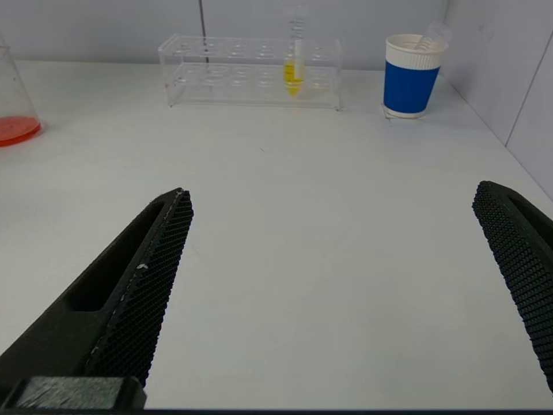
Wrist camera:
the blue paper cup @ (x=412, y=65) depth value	45 cm
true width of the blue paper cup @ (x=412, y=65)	6 cm
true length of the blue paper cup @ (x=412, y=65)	11 cm
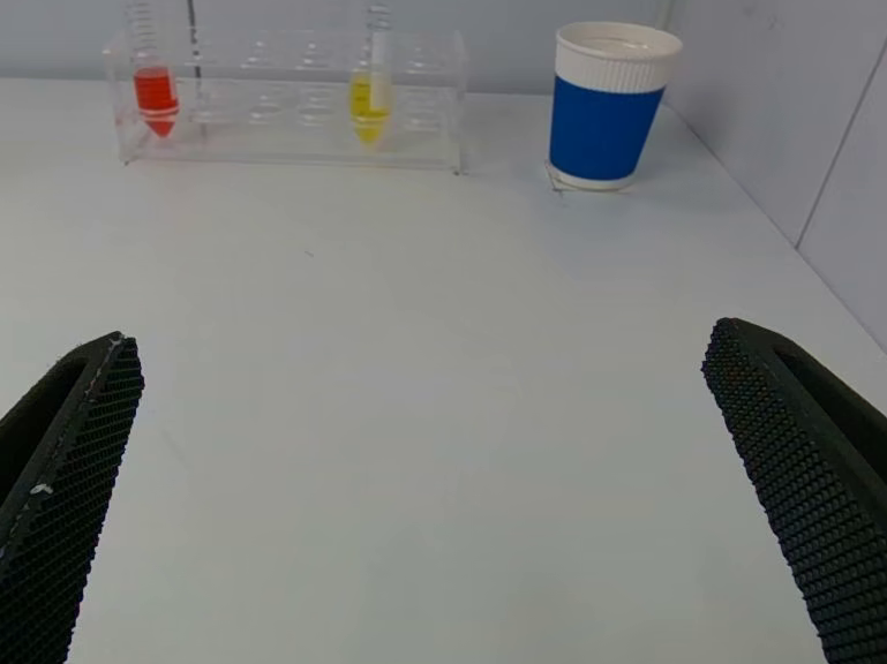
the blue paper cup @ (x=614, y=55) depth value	44 cm
